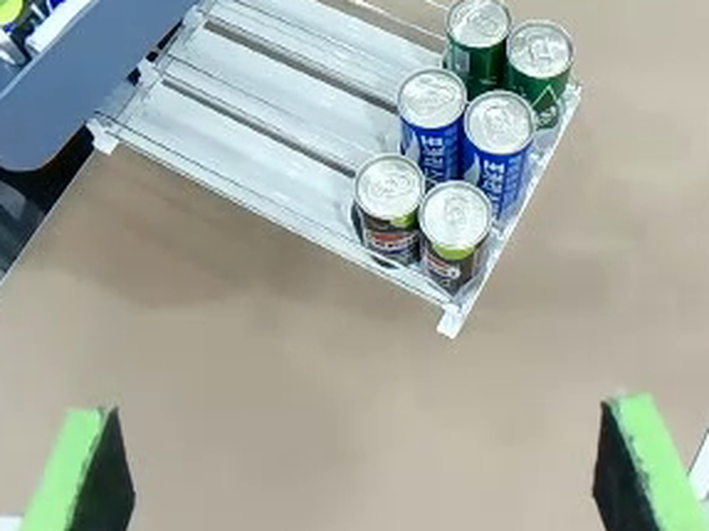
**How wide is the dark can located at (455, 211), for grasping purposes in mm? Number only.**
45

**Estimate how far from the lens the rack located at (265, 100) is. Measure in mm. Number only.**
817

**Estimate how far the rack located at (265, 100) lies from the dark can located at (455, 211) in the physical scene. Measure in mm. Number only.**
263

